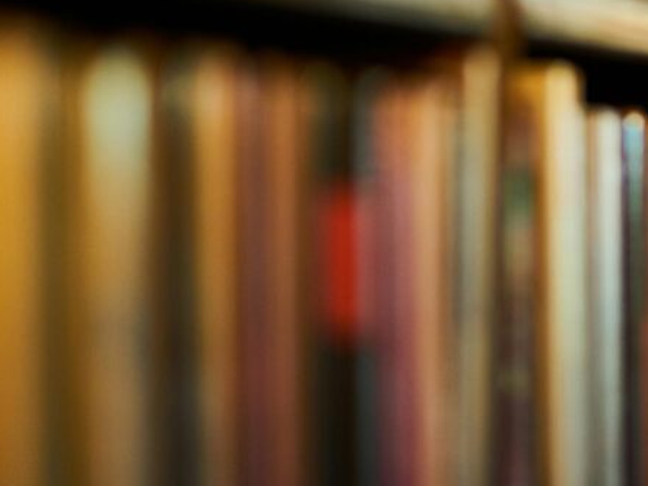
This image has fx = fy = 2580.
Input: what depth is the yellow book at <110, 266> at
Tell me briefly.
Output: Relative to the camera, the yellow book at <110, 266> sits at a depth of 106.9 cm.
